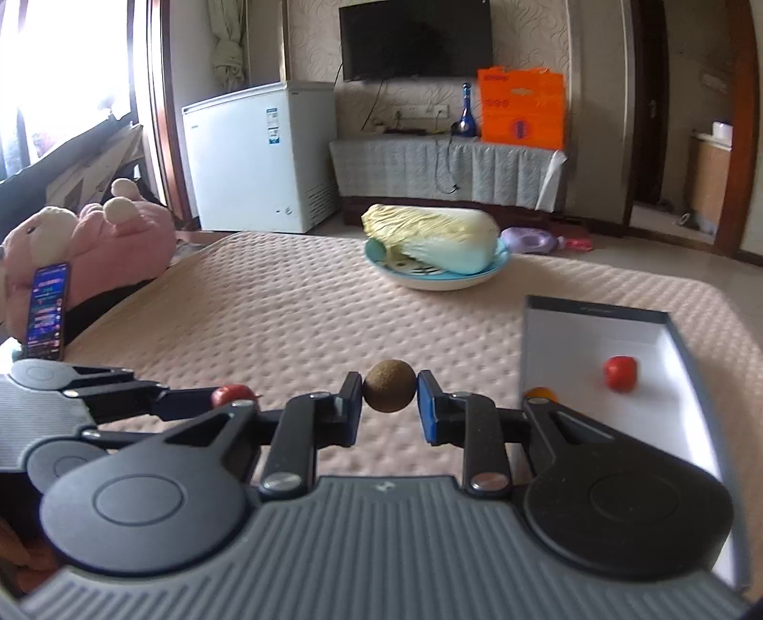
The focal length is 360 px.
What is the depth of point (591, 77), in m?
1.480
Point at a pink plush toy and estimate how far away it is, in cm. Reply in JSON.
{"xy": [119, 239], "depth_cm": 43.1}
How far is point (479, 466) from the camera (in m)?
0.061
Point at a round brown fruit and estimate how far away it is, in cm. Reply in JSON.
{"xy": [389, 392], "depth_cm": 13.4}
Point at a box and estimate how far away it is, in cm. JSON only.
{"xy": [596, 315], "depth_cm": 32.8}
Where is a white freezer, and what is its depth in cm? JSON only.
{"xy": [258, 153], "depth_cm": 174.9}
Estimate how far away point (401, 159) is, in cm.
176.1
